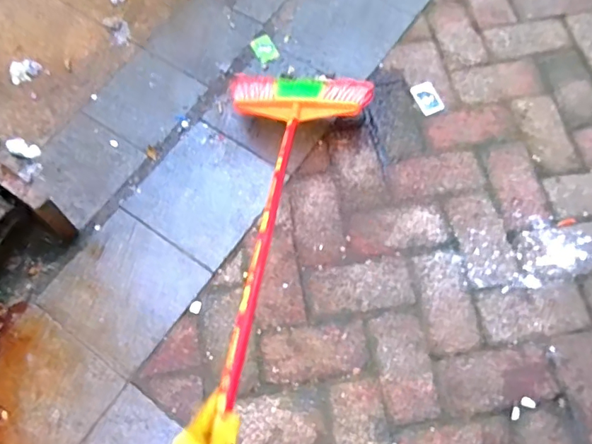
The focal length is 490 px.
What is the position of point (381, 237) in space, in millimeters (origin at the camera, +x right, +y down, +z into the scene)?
(197, 37, 1131)

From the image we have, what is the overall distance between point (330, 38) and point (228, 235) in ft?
2.102

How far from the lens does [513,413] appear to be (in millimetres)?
968

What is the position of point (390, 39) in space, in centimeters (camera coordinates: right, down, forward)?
(26.2, -50.7, 136.5)

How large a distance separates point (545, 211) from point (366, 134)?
45.8cm

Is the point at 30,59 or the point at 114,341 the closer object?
the point at 114,341

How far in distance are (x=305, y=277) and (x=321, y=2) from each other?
2.702 ft

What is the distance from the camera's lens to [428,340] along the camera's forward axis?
1032 millimetres

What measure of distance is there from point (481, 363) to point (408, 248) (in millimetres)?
284

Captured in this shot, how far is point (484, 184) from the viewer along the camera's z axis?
116.9 centimetres

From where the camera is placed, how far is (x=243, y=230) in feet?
3.785

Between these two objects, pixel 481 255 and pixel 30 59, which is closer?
pixel 481 255

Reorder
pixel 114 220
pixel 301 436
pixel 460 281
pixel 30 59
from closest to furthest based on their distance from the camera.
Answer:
pixel 301 436, pixel 460 281, pixel 114 220, pixel 30 59

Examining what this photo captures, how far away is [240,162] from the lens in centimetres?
123.1

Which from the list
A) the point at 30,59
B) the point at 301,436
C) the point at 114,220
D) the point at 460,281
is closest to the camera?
the point at 301,436

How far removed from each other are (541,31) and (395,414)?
3.554 ft

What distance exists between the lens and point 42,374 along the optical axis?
1.053m

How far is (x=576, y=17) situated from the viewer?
4.409ft

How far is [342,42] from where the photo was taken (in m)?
1.370

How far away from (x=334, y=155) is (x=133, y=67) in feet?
2.093

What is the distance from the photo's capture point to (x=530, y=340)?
3.347 feet

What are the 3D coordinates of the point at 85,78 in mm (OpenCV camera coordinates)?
(-587, -402, 1373)

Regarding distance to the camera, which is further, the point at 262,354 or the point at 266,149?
the point at 266,149
